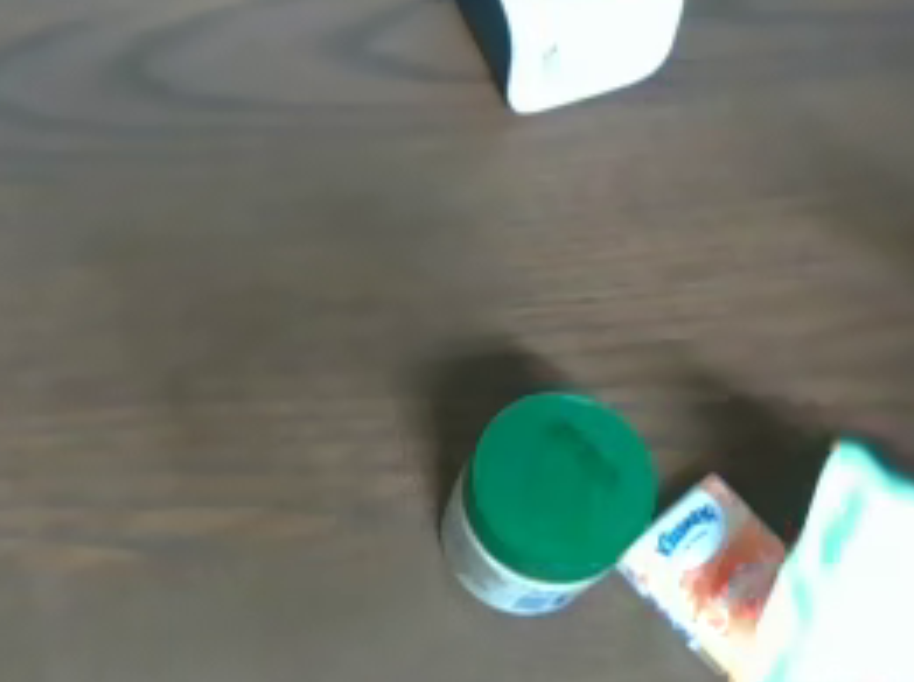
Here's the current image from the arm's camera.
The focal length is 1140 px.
Operator: How far does the camera sit from the jar? I need it in centimeters.
Robot: 40.6 cm
Operator: Give the true size of the jar along its longest axis. I need it in centimeters.
Robot: 9.2 cm
Operator: Any idea how wide the jar is? I need it in centimeters.
Robot: 6.3 cm
